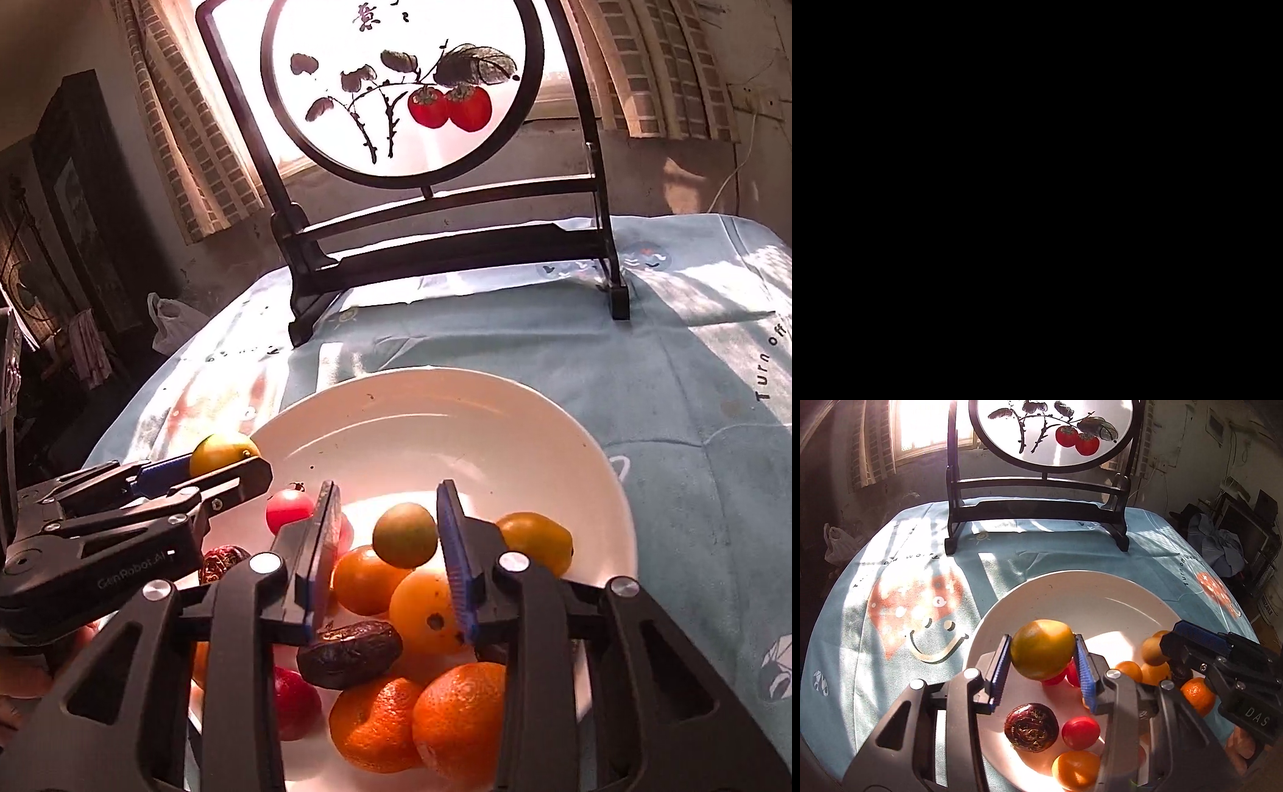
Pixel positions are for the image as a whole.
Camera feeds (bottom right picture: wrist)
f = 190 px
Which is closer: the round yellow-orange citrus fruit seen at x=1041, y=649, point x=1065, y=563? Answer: The round yellow-orange citrus fruit seen at x=1041, y=649
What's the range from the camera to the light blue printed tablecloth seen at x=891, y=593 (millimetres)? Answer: Around 201 millimetres
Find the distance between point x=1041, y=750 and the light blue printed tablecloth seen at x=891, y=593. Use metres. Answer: Around 0.265 metres
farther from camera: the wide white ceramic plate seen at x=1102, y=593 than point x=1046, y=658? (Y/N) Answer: Y
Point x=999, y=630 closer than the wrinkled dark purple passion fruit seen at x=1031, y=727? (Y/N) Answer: N
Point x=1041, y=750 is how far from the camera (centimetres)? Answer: Around 10.4 centimetres
